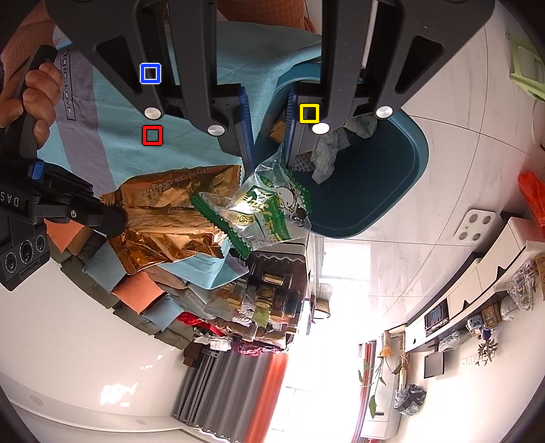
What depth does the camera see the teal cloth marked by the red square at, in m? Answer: 0.19 m
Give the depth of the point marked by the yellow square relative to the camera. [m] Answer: 0.07 m
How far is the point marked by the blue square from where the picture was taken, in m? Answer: 0.04 m
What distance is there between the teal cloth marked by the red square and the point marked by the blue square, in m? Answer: 0.18 m
